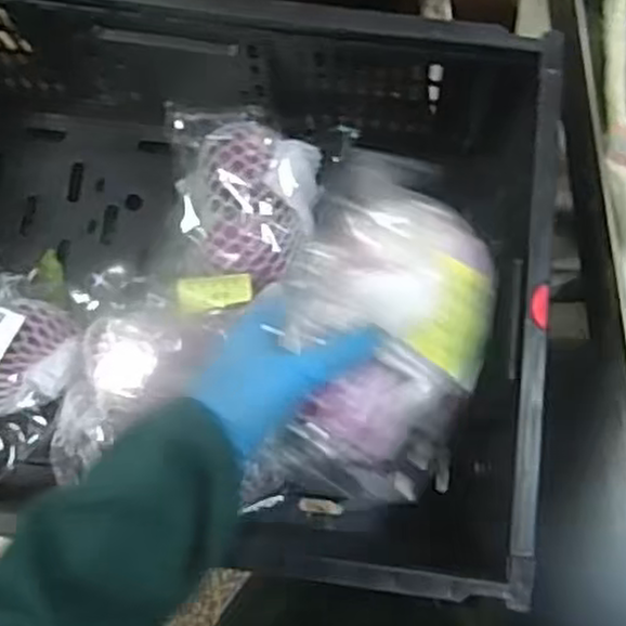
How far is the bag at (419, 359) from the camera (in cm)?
44.2
